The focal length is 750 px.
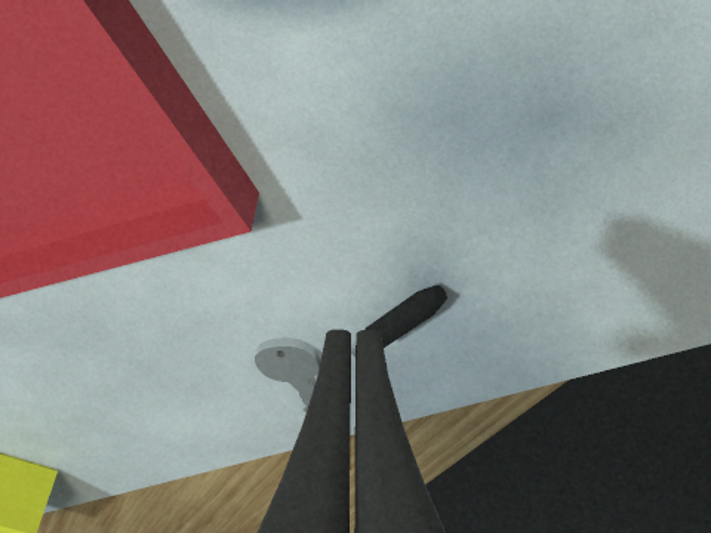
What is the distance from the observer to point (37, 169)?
0.210 m

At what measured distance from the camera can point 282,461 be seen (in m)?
0.341

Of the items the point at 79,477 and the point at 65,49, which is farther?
the point at 79,477

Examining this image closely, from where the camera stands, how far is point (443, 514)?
8.176 feet

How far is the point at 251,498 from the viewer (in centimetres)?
37.2

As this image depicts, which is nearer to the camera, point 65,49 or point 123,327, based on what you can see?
point 65,49

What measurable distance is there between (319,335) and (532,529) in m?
2.511

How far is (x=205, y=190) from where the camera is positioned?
194 mm

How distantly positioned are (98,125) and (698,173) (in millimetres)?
160

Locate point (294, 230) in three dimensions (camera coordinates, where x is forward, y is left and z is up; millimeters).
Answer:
(226, 19, 11)

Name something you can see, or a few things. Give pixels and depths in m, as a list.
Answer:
- tray (39, 151): 0.205 m
- plug (408, 314): 0.241 m
- key (289, 364): 0.274 m
- block (3, 496): 0.338 m

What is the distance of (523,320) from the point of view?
0.829ft

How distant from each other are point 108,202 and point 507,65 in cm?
11.8

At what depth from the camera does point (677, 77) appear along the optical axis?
18.0 cm

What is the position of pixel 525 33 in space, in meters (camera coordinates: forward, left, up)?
(0.173, -0.039, 0.054)

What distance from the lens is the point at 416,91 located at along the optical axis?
0.187 m

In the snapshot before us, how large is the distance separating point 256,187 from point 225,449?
16.1cm
